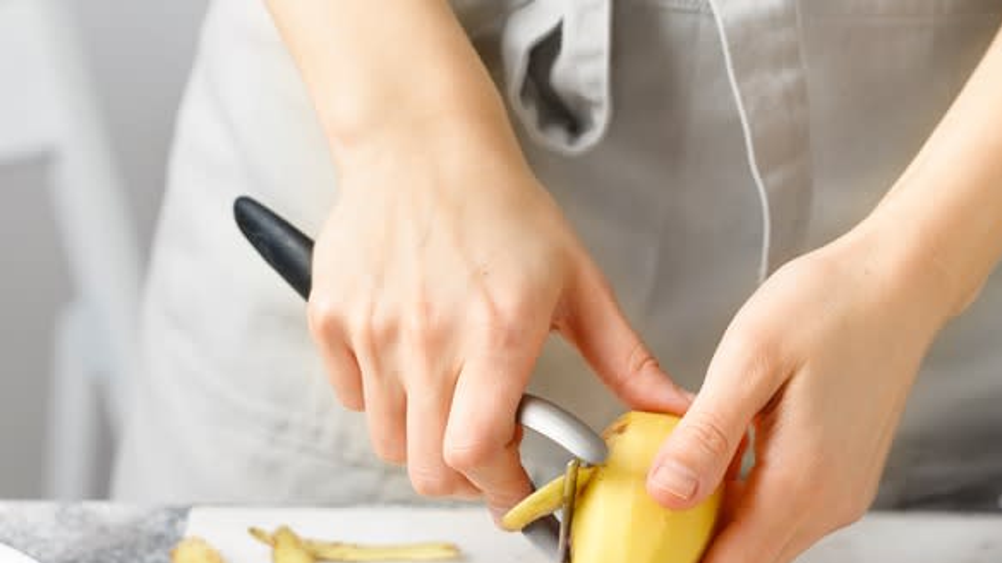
Planning a pinch grasp on the vegetable peeler at pixel (x=529, y=409): how wide is it?
=> 5.2 centimeters
depth from camera for the potato peel at pixel (x=368, y=550)
=> 101.7 centimeters
What is the true length of the potato peel at pixel (x=368, y=550), not its size in pixels?
=> 8.1 centimeters
Estimate how far the vegetable peeler at pixel (x=529, y=409) lies from the potato peel at pixel (x=368, y=550) in the physical scene.
=> 12.7 centimeters
